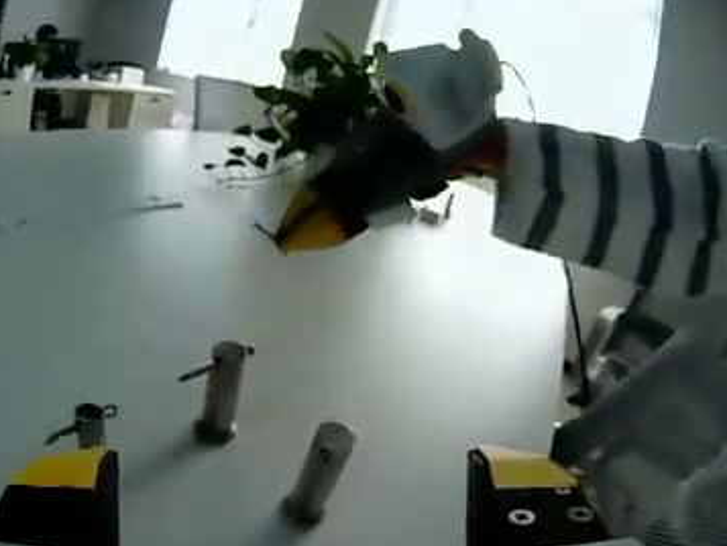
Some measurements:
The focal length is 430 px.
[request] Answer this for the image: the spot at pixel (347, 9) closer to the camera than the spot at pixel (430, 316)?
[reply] No.
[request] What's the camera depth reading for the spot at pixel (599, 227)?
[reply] 11.5 in.
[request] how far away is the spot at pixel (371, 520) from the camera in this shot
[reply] 8.9 in.
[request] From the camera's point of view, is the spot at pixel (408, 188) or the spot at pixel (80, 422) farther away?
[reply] The spot at pixel (408, 188).
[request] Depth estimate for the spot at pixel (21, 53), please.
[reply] 77.5 in.
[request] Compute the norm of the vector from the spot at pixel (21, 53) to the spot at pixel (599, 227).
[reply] 130.0 in.
